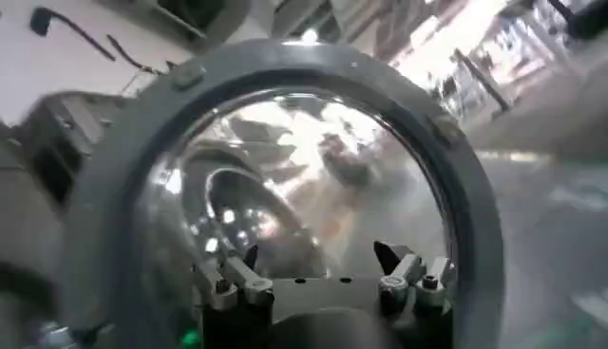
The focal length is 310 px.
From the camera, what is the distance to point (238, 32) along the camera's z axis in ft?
16.074

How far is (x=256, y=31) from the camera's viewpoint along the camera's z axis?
535.8 cm

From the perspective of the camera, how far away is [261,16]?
17.167ft
